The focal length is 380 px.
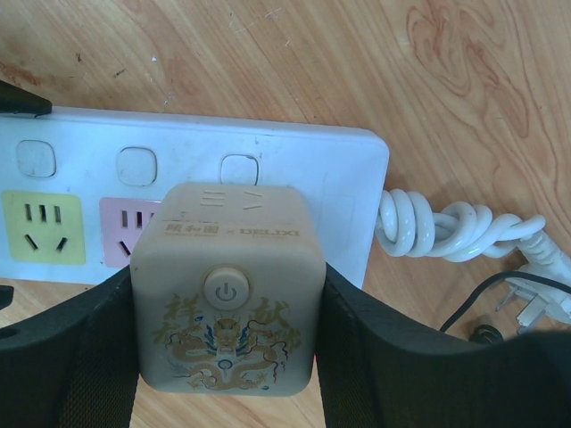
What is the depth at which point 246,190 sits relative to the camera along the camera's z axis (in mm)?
150

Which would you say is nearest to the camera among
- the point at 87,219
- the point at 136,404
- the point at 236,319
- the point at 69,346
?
the point at 69,346

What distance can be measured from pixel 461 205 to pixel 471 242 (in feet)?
0.063

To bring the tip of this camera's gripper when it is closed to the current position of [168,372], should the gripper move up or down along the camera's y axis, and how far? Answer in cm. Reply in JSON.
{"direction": "down", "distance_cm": 3.1}

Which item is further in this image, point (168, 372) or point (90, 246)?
point (90, 246)

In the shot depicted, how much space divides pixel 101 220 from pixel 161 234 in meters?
0.067

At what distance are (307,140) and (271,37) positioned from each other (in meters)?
0.051

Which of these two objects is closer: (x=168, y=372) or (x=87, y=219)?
(x=168, y=372)

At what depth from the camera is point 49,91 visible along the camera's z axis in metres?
0.165

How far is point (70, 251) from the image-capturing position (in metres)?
0.162

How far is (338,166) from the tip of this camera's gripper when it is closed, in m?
0.058

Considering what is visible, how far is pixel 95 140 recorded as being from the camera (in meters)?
0.146

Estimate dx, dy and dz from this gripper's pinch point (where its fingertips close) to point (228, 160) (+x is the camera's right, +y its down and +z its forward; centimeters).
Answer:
(-0.2, -4.0, 0.7)

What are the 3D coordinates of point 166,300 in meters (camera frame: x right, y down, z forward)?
(-0.034, 0.025, 0.107)

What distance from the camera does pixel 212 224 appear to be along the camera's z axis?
117mm

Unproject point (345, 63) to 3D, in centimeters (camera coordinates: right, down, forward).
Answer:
(2.6, -6.7, 17.4)

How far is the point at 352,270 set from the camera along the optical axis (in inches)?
7.04

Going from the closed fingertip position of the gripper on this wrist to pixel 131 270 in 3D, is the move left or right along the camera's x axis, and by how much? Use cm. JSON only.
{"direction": "left", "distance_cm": 2.2}

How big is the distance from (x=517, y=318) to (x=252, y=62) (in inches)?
8.06

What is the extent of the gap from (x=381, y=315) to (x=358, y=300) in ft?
0.033

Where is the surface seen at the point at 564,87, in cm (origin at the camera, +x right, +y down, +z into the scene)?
(12.6, -5.8, 18.7)

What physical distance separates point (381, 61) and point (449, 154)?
5.7 cm

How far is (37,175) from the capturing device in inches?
5.86

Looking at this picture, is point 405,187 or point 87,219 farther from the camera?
point 405,187

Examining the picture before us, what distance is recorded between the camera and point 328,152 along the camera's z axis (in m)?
0.158

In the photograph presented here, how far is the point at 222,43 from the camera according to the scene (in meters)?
0.165

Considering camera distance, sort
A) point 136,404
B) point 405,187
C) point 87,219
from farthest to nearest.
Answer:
1. point 136,404
2. point 405,187
3. point 87,219
